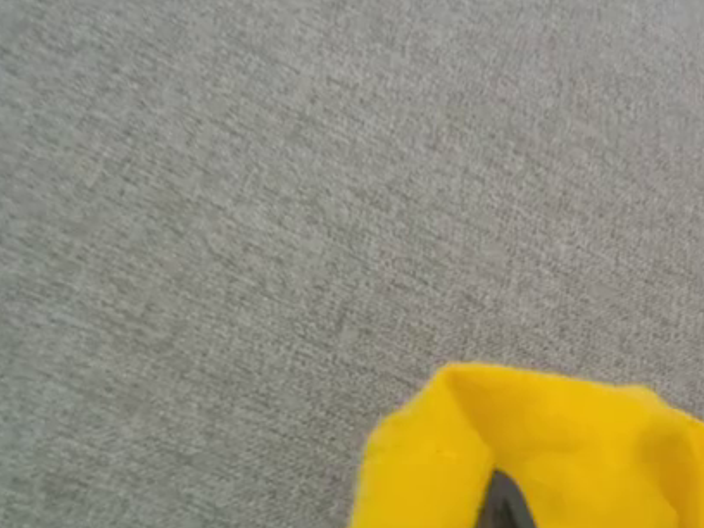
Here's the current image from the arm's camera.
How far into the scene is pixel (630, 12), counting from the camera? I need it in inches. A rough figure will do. About 11 in.
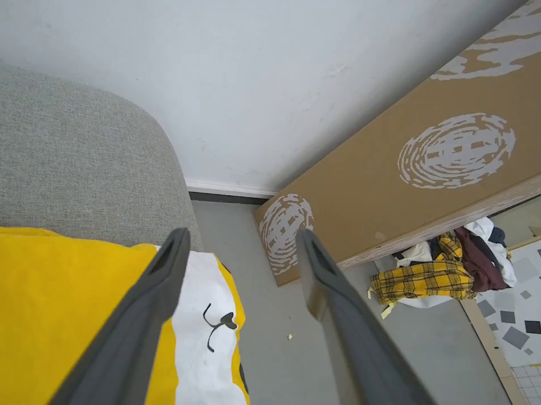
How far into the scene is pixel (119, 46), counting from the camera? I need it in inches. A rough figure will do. About 14 in.
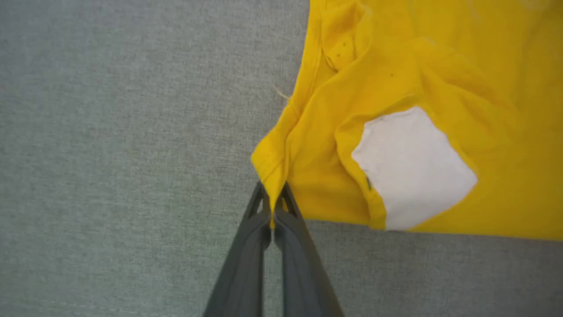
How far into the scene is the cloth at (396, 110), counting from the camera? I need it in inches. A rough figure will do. About 5 in.
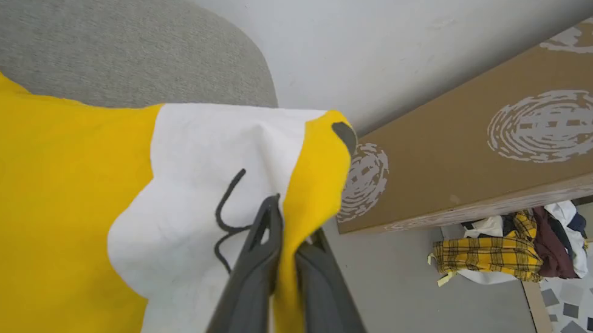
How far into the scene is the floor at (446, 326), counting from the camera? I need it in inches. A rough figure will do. About 37 in.
